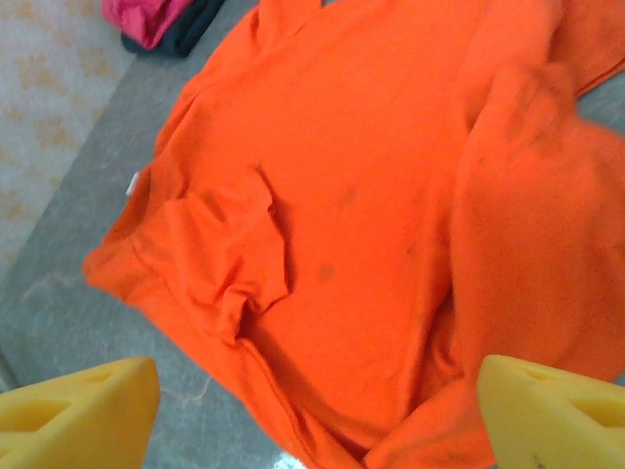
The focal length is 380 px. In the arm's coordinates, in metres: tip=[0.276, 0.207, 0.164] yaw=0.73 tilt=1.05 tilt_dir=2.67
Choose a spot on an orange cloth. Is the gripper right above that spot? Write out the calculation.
Orange cloth: at (376, 204)
Where the gripper would land: (452, 404)
Offset right in the picture ≈ -0.036 m
Offset up in the picture ≈ 0.135 m
Picture right, in the arm's axes = (cos(yaw), sin(yaw)) = (cos(0.73), sin(0.73)) = (0.745, 0.667)
Picture up, in the arm's axes = (-sin(yaw), cos(yaw)) = (-0.667, 0.745)
Move = offset right × picture right + offset up × picture up = -0.036 × (0.745, 0.667) + 0.135 × (-0.667, 0.745) = (-0.117, 0.077) m
Goal = tip + move = (0.276, 0.207) + (-0.117, 0.077) = (0.159, 0.284) m
Length of the move = √((-0.117)² + 0.077²) = 0.140 m
Lined up (within 0.02 m)? 0.140 ≥ 0.02, so no
